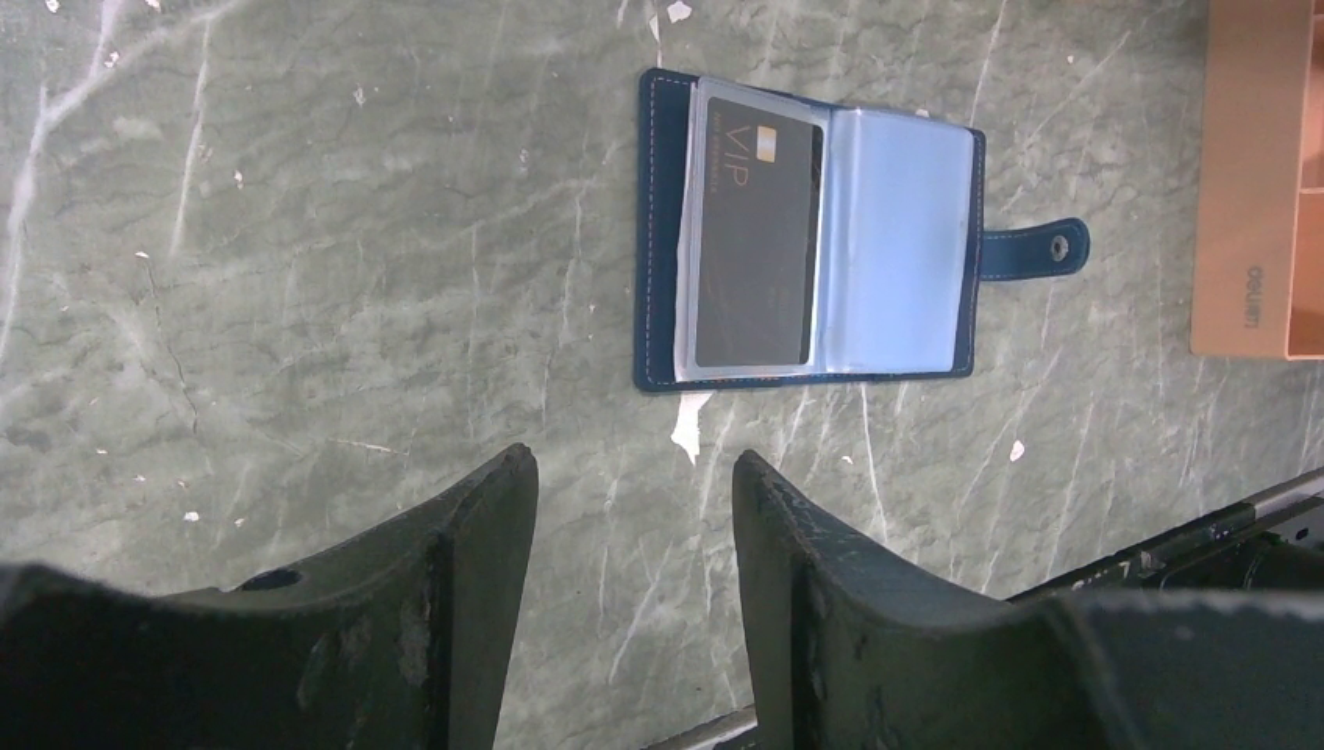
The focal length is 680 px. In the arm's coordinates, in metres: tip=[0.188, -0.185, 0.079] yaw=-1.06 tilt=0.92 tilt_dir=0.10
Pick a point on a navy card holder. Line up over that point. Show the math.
Navy card holder: at (820, 253)
Going straight down, the gripper lands at: (535, 418)
Error right in the picture ≈ 0.102 m
Error up in the picture ≈ 0.057 m
Picture right, in the arm's axes = (cos(yaw), sin(yaw)) = (cos(-1.06), sin(-1.06)) = (0.489, -0.872)
Picture up, in the arm's axes = (-sin(yaw), cos(yaw)) = (0.872, 0.489)
Move = error right * picture right + error up * picture up = 0.102 * (0.489, -0.872) + 0.057 * (0.872, 0.489) = (0.100, -0.061) m
Target = tip + move = (0.188, -0.185) + (0.100, -0.061) = (0.288, -0.246) m
Distance to move = sqrt(0.100^2 + (-0.061)^2) = 0.117 m
Lined up before moving (within 0.02 m)? 0.117 >= 0.02, so no
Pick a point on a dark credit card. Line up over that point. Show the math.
Dark credit card: at (765, 147)
Going straight down, the gripper lands at: (535, 418)
Error right in the picture ≈ 0.075 m
Error up in the picture ≈ 0.090 m
Picture right, in the arm's axes = (cos(yaw), sin(yaw)) = (cos(-1.06), sin(-1.06)) = (0.489, -0.872)
Picture up, in the arm's axes = (-sin(yaw), cos(yaw)) = (0.872, 0.489)
Move = error right * picture right + error up * picture up = 0.075 * (0.489, -0.872) + 0.090 * (0.872, 0.489) = (0.115, -0.021) m
Target = tip + move = (0.188, -0.185) + (0.115, -0.021) = (0.303, -0.206) m
Distance to move = sqrt(0.115^2 + (-0.021)^2) = 0.117 m
Lined up before moving (within 0.02 m)? 0.117 >= 0.02, so no
